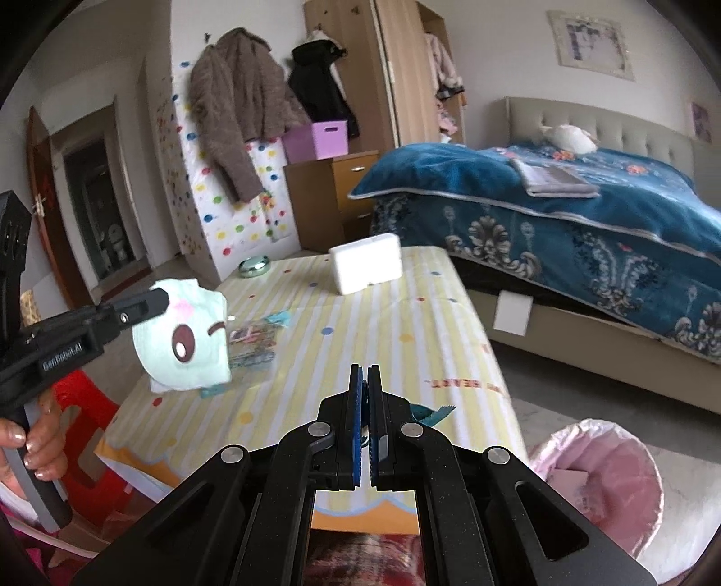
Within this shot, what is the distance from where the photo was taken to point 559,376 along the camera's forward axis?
0.669 m

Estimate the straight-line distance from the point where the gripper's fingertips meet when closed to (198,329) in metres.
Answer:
0.126

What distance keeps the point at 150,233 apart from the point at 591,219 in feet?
10.678

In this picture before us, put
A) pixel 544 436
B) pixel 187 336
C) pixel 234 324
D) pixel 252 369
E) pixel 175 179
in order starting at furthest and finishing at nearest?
pixel 175 179, pixel 544 436, pixel 234 324, pixel 252 369, pixel 187 336

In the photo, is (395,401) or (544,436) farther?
(544,436)

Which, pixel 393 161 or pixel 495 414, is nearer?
pixel 495 414

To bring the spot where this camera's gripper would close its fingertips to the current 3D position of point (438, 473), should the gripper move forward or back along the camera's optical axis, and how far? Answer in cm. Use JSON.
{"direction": "back", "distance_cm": 7.1}

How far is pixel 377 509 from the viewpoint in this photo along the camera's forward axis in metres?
0.153

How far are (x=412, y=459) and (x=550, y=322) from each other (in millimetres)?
618

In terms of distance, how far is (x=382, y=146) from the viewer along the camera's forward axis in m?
1.448

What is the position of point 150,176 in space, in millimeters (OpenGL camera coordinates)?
(-2155, 1308, -1959)

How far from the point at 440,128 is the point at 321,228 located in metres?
1.258

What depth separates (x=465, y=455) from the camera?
2.76 inches

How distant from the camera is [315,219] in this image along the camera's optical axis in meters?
1.593

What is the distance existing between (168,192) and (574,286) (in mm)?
2212

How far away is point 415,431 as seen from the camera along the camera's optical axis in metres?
0.076

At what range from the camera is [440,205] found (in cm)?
56.4

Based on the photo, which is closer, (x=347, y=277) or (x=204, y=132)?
(x=347, y=277)

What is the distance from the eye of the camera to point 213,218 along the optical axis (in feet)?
4.281

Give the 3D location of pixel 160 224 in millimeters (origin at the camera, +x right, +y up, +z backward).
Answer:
(-2116, 855, -2232)

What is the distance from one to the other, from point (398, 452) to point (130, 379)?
139.7 centimetres

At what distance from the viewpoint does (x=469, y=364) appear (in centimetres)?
26.2

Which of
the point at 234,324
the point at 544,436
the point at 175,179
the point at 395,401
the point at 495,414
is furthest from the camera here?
the point at 175,179

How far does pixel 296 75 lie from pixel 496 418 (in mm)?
1923

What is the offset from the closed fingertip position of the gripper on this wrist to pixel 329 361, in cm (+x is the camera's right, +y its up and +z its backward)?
(-3.7, -2.1, -15.8)

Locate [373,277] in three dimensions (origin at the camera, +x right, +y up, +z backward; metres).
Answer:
(0.014, 0.042, -0.408)

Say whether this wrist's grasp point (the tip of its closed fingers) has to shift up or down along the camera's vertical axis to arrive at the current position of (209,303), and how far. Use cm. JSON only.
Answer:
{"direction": "up", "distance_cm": 3.9}
